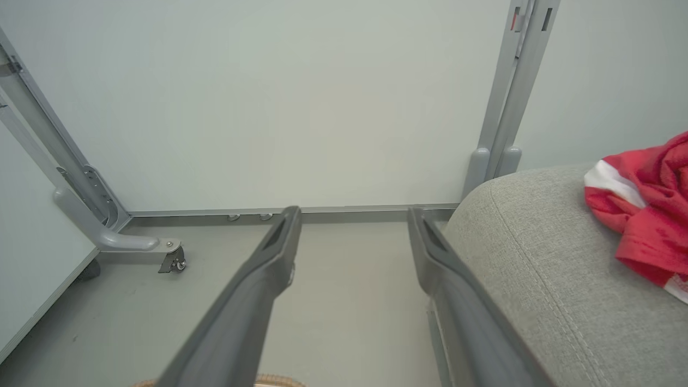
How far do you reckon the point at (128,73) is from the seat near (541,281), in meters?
0.731 m.
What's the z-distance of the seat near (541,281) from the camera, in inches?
8.9 in.
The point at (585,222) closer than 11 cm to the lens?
No.
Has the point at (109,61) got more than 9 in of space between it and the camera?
Yes.
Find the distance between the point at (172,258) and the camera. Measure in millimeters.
640 mm.
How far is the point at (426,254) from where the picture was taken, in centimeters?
8.5 cm.
